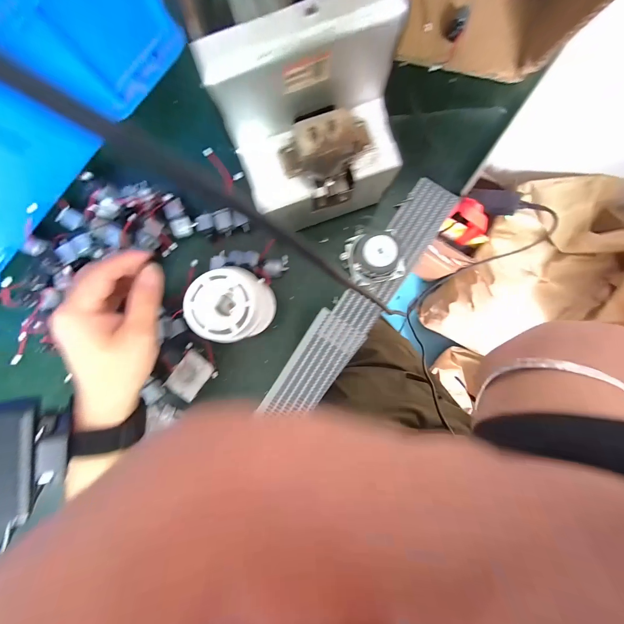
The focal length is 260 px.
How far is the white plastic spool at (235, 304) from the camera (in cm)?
25.0
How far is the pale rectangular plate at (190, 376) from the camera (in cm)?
29.3
